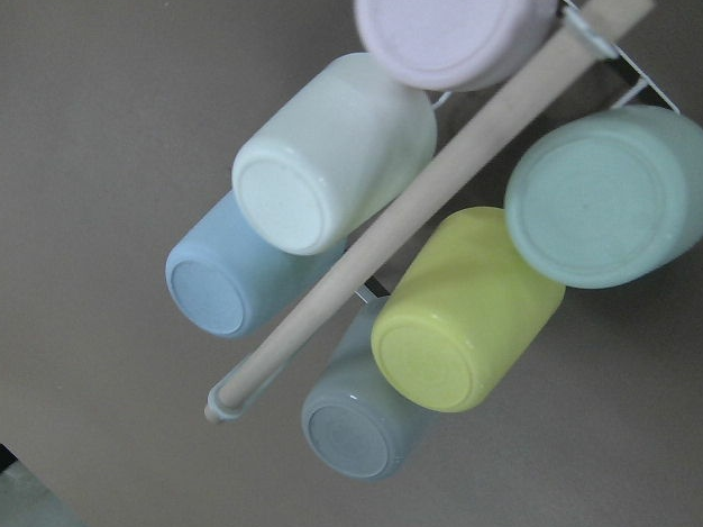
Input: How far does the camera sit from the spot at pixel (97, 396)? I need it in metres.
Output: 0.612 metres.
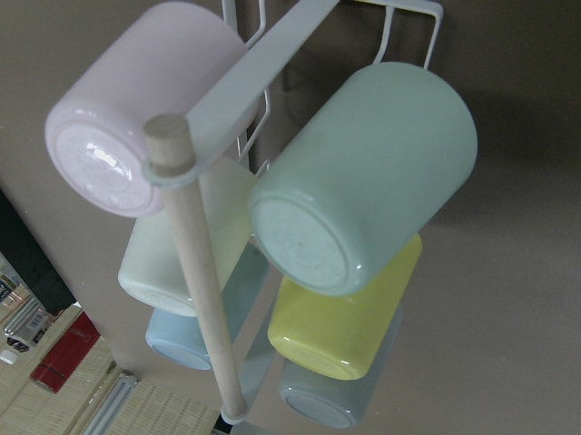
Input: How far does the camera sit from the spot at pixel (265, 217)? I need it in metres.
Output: 0.163 metres.
